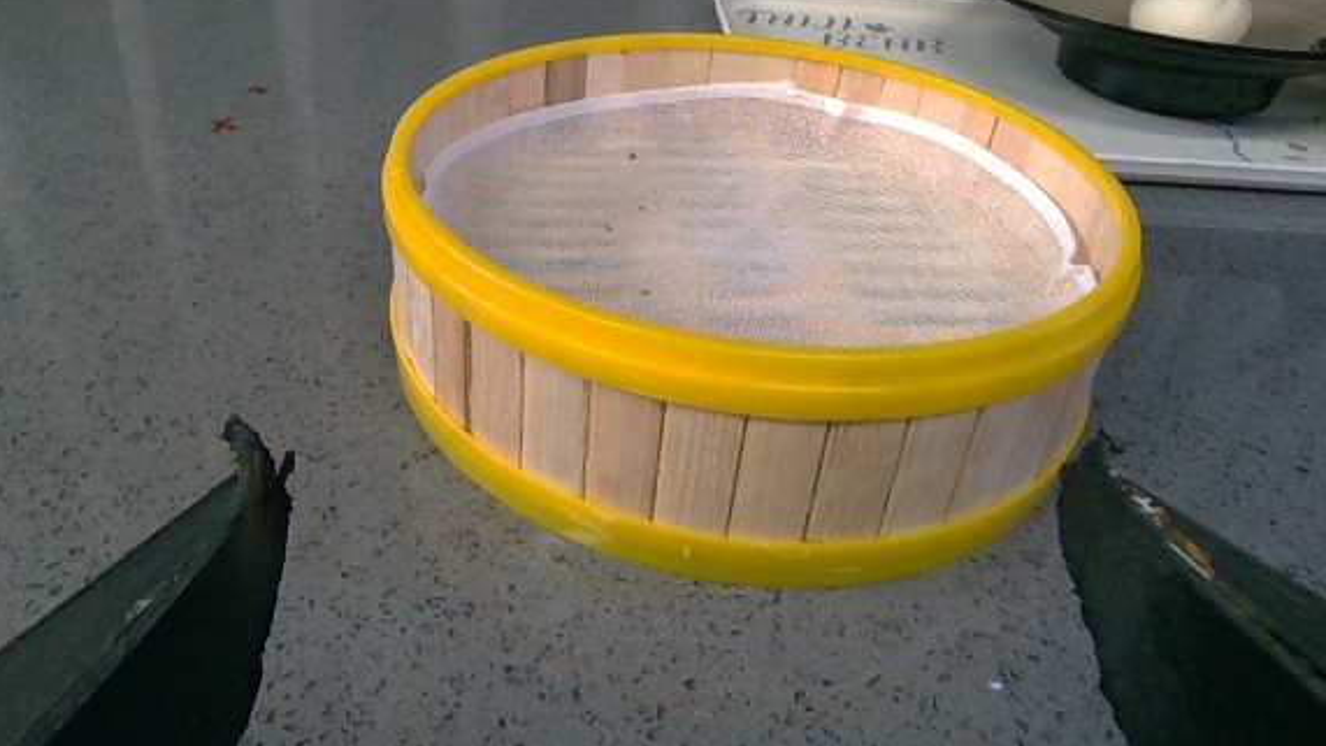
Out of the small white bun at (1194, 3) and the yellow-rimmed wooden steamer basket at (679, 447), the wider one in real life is the yellow-rimmed wooden steamer basket.
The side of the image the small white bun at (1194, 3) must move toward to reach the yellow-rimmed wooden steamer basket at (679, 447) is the left.
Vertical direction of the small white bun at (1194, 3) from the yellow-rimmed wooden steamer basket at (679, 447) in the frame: up
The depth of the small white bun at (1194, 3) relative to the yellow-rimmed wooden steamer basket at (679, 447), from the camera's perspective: farther.
